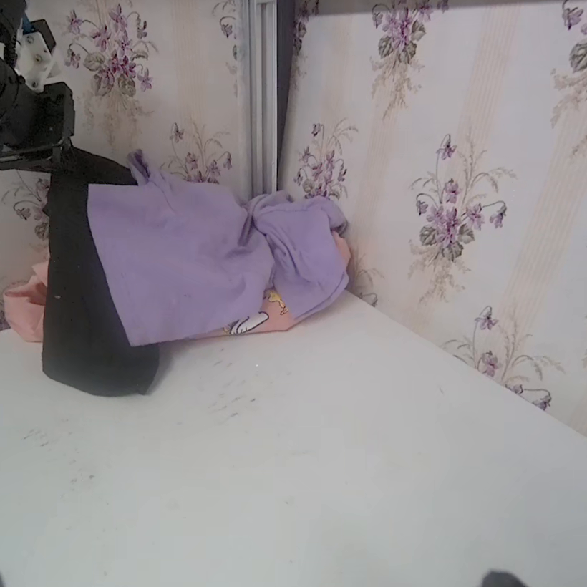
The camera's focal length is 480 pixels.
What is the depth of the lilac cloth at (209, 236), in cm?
63.6
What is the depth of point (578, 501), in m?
0.381
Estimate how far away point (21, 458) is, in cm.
44.1
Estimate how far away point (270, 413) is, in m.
0.479
